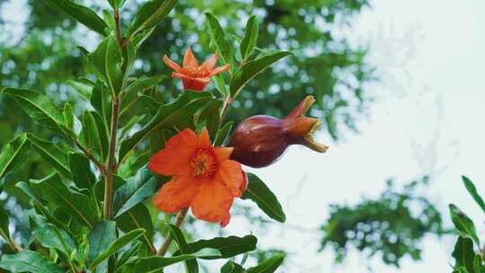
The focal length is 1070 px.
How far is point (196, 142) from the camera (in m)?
0.560
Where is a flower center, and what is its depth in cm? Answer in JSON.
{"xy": [204, 163], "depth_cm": 57.2}
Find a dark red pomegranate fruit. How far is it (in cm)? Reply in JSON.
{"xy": [274, 136], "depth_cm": 57.6}
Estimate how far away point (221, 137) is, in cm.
58.6
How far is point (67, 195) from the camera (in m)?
0.565
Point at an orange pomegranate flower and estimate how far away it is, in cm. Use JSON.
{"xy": [198, 177], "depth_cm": 57.6}
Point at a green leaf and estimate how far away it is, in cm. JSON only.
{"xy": [167, 118], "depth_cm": 55.5}
